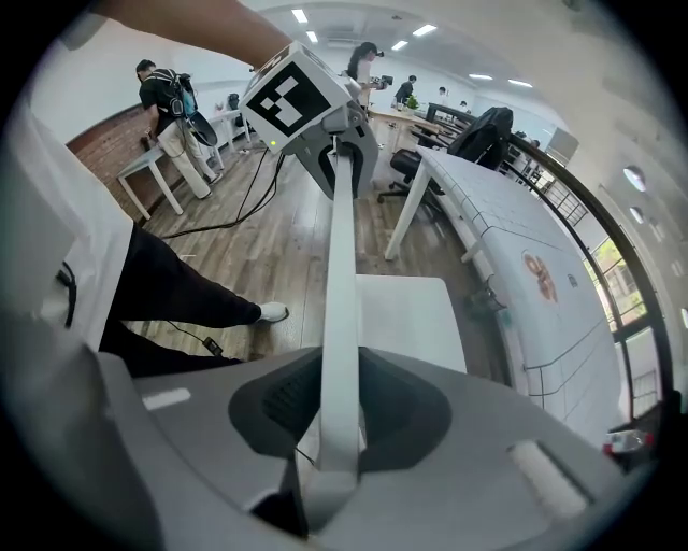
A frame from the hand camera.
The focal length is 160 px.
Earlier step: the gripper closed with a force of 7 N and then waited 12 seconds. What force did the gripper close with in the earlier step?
7 N
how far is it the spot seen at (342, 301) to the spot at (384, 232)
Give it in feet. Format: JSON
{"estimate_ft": 4.4}
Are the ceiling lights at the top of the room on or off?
The ceiling lights are on.
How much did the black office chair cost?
The photo can't show what the chair cost, so I can't tell.
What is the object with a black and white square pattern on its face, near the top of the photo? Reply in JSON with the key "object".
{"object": "fiducial marker cube"}
